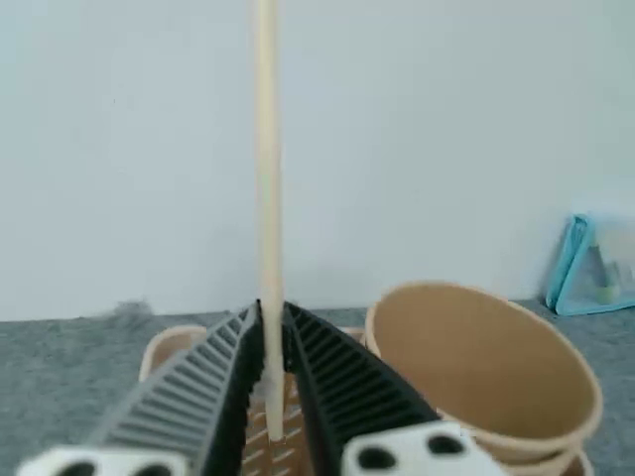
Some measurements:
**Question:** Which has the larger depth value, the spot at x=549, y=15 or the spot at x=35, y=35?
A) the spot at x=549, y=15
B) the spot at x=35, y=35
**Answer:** A)

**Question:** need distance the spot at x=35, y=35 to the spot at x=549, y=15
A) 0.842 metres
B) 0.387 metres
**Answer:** B)

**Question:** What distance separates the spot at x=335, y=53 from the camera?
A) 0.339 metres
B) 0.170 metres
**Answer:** A)

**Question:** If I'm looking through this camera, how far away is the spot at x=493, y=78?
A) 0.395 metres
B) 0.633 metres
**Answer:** A)

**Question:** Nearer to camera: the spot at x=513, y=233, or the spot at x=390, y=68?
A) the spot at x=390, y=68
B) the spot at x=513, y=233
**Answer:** A)

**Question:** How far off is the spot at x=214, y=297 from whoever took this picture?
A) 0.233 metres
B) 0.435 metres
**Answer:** B)

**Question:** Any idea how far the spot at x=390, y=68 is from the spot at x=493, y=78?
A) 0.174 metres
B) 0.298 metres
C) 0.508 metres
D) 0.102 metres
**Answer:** D)

